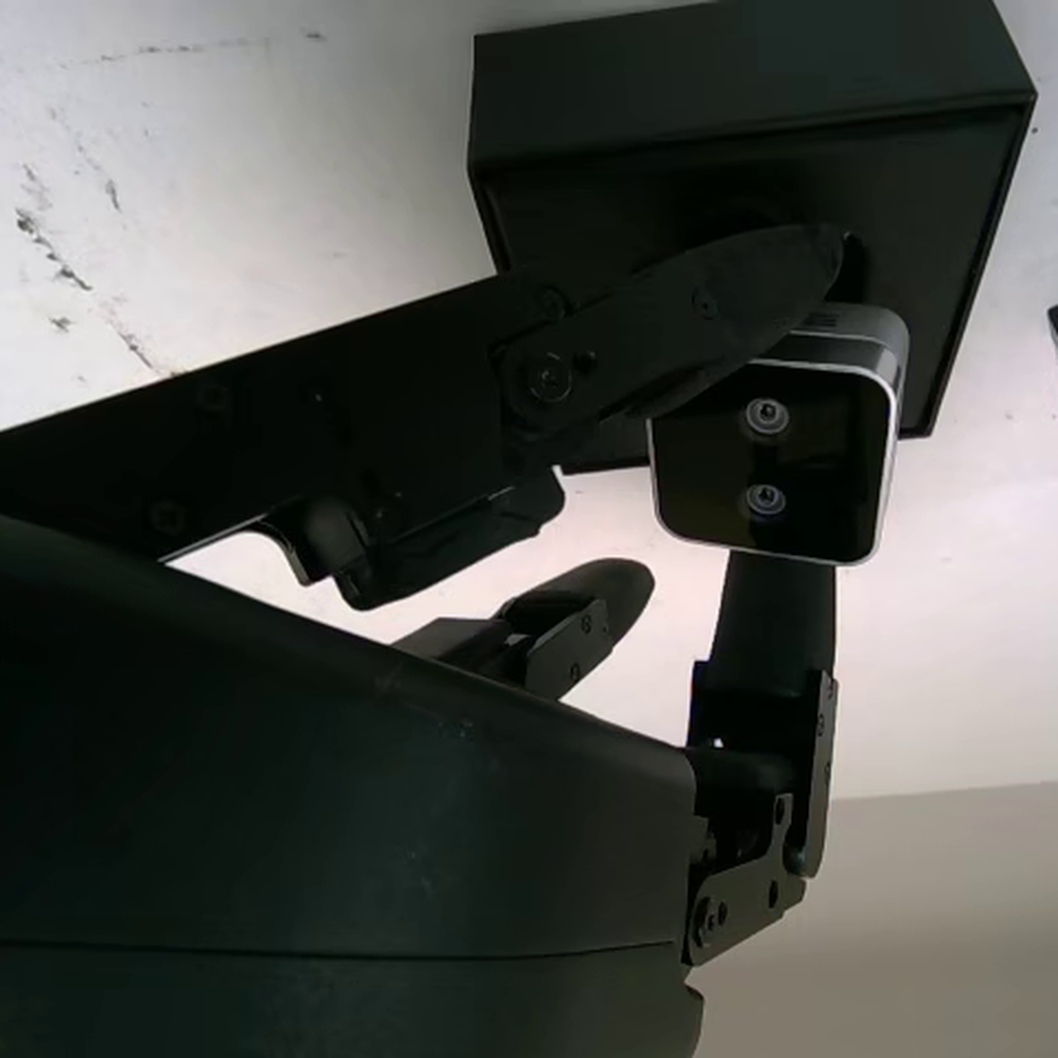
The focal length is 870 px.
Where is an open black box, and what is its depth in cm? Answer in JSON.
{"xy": [737, 153], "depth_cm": 12.9}
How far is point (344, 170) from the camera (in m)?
0.172
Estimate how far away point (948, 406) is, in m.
0.244
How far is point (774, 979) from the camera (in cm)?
76.8
